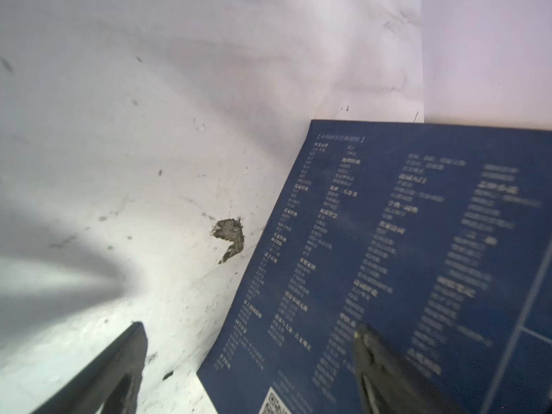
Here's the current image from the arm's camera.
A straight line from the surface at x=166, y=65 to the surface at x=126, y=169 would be 3.9 cm long.
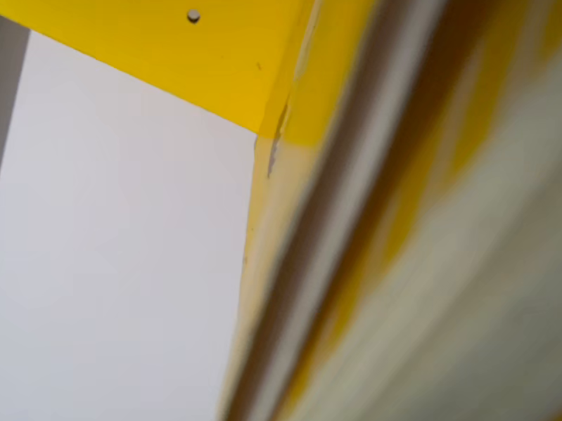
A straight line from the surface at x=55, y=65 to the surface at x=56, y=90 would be 1.4 cm long.
